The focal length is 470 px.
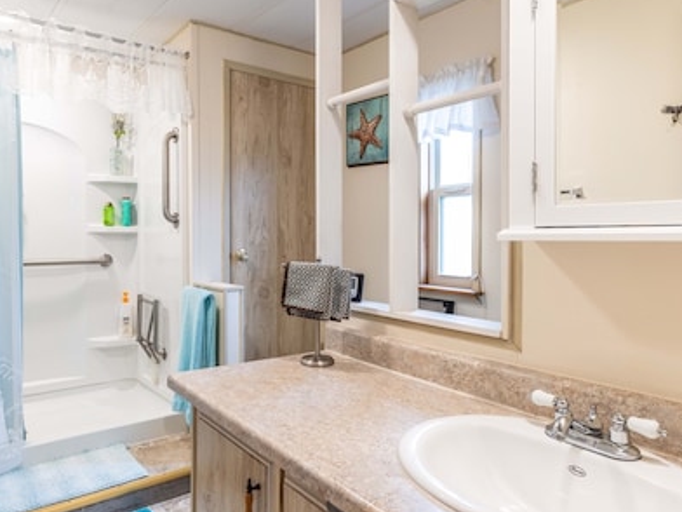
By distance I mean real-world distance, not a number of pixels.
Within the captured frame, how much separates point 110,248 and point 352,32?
2123 mm

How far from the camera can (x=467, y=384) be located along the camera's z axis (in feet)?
3.94

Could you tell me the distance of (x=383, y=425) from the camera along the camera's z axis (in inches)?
39.5

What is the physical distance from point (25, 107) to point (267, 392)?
2758 mm

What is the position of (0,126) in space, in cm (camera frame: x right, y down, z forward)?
(-153, -58, 200)

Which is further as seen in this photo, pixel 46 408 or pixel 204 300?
pixel 46 408

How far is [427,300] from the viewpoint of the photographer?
7.59ft

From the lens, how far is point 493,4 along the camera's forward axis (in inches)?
79.7

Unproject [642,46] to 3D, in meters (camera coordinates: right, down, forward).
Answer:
(0.56, -0.40, 0.93)

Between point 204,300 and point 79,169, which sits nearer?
point 204,300

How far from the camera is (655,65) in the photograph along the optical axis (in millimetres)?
920

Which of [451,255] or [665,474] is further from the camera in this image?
[451,255]

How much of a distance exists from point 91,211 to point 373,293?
1989mm

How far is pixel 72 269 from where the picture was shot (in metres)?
3.05

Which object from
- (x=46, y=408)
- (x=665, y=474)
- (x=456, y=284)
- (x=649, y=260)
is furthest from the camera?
(x=46, y=408)

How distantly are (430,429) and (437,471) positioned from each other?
0.08m

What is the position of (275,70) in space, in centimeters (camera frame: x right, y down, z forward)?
(-38, -107, 268)

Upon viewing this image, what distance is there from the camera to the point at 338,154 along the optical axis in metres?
1.63

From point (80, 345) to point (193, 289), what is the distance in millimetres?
1288

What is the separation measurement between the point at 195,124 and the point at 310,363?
1.57m

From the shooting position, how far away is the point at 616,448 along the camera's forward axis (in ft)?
2.89

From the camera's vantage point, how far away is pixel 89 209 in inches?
121

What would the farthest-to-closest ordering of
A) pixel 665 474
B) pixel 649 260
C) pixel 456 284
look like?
pixel 456 284 > pixel 649 260 > pixel 665 474
